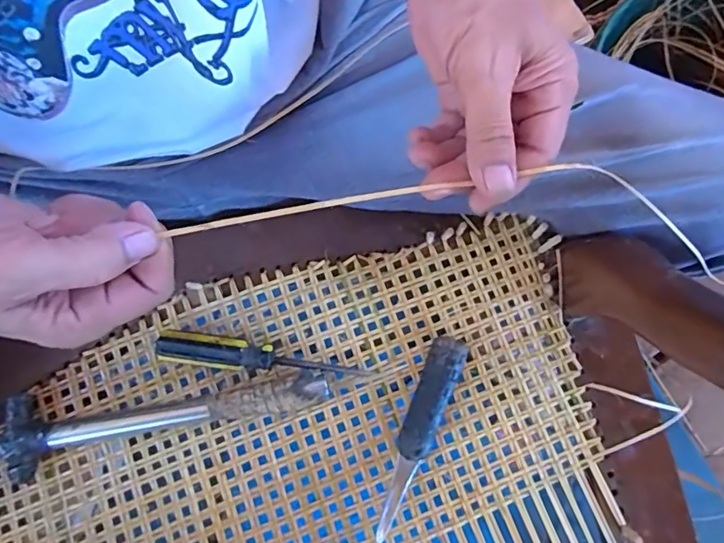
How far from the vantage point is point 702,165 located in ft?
1.002

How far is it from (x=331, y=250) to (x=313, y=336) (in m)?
0.071

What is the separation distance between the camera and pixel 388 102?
0.352 meters

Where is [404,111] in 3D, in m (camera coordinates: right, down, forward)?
(0.031, -0.113, 0.349)

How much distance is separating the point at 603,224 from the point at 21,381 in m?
0.453

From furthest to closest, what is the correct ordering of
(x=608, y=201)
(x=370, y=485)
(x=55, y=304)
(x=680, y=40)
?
1. (x=680, y=40)
2. (x=370, y=485)
3. (x=608, y=201)
4. (x=55, y=304)

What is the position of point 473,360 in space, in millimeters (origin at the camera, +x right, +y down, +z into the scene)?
(89, 70, 397)

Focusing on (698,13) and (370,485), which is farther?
(698,13)

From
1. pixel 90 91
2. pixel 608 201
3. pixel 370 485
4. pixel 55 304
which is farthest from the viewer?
pixel 370 485

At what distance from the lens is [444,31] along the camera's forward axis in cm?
24.1

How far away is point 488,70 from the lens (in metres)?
0.232

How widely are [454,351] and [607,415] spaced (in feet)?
0.425

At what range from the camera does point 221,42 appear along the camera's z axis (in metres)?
0.256

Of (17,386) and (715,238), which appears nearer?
(715,238)

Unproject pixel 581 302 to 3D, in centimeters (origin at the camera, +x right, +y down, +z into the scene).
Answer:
(16.7, 2.3, 37.3)

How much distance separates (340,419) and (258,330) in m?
0.095

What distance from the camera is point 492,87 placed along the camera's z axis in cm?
23.6

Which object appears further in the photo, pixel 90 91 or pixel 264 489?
pixel 264 489

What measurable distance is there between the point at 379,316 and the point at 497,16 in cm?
24.4

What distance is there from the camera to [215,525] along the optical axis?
384 mm

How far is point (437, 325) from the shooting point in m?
0.404

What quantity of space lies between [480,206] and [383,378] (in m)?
0.185

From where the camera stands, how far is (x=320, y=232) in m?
0.424
